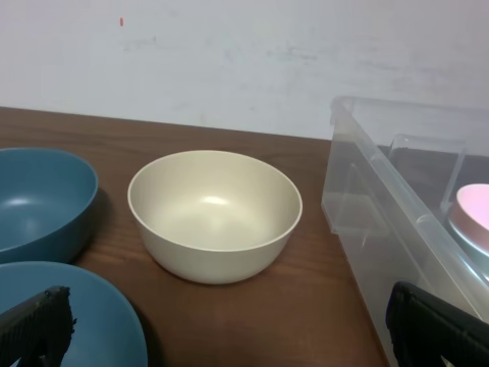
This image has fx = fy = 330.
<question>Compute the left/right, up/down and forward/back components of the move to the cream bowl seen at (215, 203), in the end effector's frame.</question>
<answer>left: 0.010 meters, then down: 0.125 meters, then forward: 0.278 meters</answer>
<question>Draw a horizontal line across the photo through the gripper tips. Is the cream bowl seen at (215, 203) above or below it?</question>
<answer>above</answer>
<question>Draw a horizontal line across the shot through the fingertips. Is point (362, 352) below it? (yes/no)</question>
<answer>yes</answer>
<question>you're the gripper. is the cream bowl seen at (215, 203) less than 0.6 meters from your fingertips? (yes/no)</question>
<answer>yes</answer>
